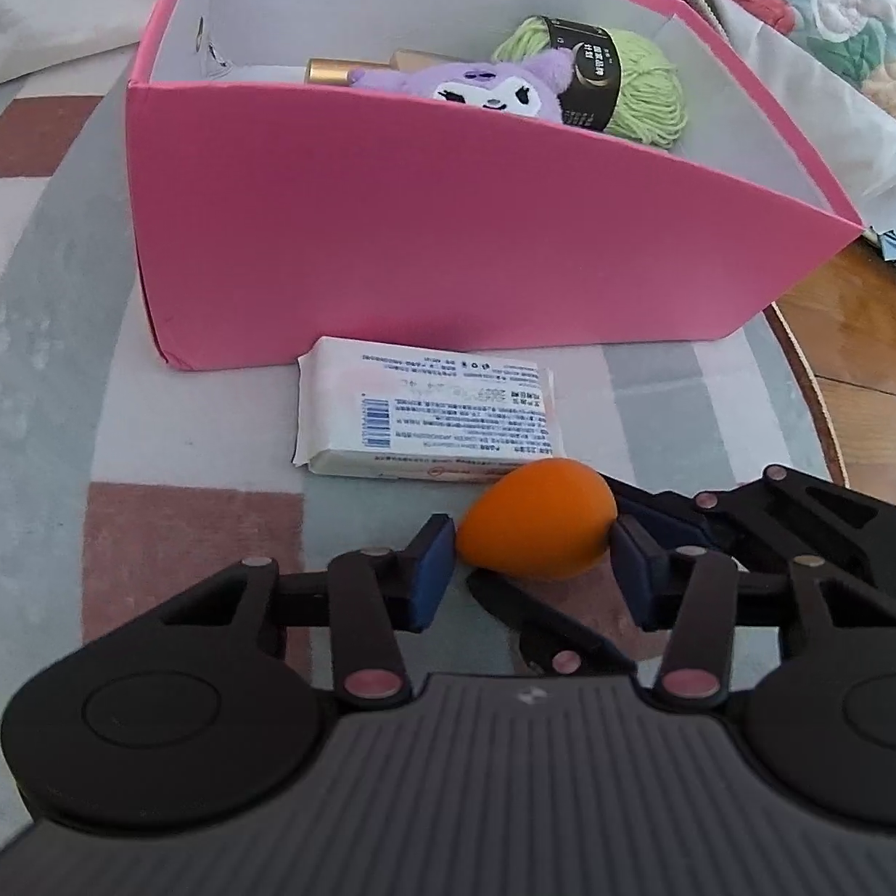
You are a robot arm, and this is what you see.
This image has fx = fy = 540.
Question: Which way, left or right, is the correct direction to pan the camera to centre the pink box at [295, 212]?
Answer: left

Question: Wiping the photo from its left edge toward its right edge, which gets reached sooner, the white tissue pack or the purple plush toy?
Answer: the white tissue pack

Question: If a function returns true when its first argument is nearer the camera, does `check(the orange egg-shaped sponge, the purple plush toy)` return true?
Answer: yes

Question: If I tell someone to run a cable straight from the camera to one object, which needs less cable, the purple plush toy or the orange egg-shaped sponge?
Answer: the orange egg-shaped sponge

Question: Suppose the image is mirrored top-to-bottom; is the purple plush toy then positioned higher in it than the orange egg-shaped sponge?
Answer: no

